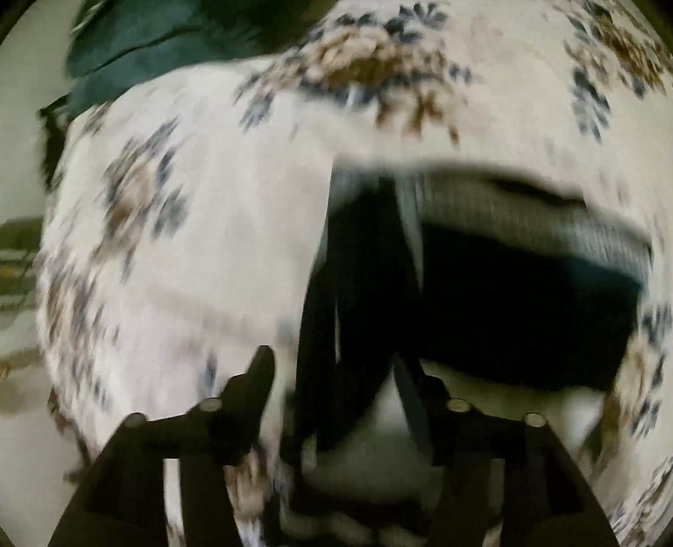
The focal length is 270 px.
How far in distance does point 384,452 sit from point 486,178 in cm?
17.6

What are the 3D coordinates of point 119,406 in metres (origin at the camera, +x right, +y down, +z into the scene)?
(-0.246, 0.147, 0.206)

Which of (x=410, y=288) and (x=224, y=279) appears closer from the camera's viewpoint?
(x=410, y=288)

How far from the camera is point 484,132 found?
5.34 inches

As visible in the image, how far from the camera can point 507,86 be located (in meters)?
0.128

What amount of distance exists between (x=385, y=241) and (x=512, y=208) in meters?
0.076

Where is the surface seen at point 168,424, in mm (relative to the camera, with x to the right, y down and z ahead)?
(-49, 44, 60)

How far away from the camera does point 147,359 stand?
0.192 meters

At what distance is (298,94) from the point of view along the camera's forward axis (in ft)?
0.532

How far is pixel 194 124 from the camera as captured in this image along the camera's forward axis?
0.600 ft

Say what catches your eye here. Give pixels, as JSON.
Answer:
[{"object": "dark green pillow", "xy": [172, 29]}]

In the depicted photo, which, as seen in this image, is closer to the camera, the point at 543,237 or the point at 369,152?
the point at 543,237

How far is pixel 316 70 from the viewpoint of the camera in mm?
160

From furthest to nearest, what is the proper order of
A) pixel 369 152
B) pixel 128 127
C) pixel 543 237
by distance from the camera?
1. pixel 128 127
2. pixel 369 152
3. pixel 543 237

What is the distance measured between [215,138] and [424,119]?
15.1 cm

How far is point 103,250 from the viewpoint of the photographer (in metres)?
0.210

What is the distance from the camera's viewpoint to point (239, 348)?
170mm

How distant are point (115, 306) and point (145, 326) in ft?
0.184
